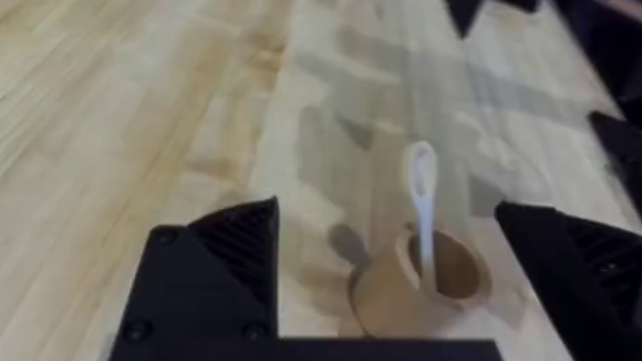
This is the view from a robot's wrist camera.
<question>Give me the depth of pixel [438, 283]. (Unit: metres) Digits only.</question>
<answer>0.293</answer>
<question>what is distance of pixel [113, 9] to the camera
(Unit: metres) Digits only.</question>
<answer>0.403</answer>
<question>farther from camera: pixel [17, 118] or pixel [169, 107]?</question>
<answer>pixel [169, 107]</answer>
